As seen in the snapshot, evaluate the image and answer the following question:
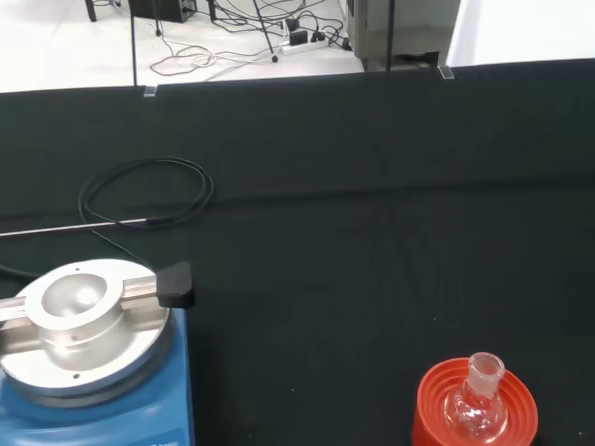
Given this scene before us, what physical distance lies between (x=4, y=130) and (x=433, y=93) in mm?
661

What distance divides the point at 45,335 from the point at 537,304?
0.473m

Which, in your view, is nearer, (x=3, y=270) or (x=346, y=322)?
(x=346, y=322)

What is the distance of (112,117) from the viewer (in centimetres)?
94.5

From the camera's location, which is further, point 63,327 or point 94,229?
point 94,229

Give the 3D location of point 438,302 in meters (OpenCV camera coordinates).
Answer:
(0.148, 0.084, 0.643)

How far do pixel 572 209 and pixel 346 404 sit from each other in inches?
15.74

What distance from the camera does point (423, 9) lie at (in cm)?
221.8

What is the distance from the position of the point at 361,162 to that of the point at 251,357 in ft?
1.163

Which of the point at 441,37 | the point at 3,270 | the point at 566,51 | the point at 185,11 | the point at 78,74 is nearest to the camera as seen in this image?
the point at 3,270

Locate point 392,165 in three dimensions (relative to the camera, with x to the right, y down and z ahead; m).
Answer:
(0.130, -0.079, 0.835)

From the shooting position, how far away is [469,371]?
46.8 cm

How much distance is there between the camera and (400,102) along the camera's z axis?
0.964m

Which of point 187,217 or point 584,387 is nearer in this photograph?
point 584,387

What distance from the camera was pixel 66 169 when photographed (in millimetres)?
843

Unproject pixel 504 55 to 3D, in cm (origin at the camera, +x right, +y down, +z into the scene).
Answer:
(59.2, -48.0, 175.8)

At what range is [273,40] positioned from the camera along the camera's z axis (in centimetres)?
276.4

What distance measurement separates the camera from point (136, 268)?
56.5cm

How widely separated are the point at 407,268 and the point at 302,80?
464 mm

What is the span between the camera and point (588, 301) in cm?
64.0

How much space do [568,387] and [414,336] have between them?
5.68 inches

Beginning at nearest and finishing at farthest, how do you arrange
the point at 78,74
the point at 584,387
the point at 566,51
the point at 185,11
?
1. the point at 584,387
2. the point at 566,51
3. the point at 78,74
4. the point at 185,11

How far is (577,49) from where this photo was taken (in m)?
1.456
